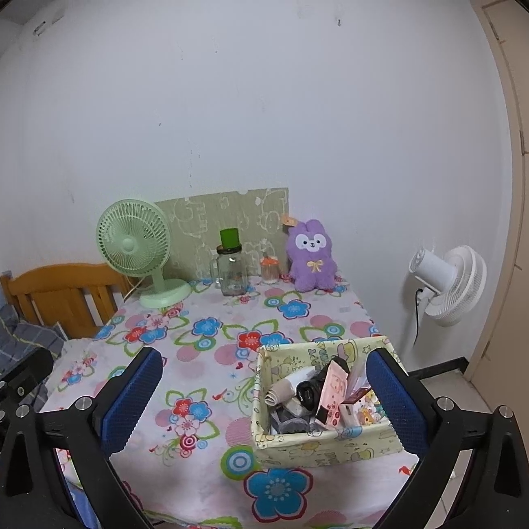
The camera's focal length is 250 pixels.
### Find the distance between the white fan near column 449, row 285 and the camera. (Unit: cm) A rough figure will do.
Approximately 65 cm

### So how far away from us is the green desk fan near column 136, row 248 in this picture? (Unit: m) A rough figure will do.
Approximately 0.57 m

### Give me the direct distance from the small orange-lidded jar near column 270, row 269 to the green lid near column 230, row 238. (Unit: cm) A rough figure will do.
Approximately 16 cm

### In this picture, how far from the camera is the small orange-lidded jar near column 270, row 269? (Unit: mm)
Approximately 749 mm

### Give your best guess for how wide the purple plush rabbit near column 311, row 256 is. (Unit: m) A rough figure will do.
Approximately 0.13 m

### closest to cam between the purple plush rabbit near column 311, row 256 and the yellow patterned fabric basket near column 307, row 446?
The yellow patterned fabric basket

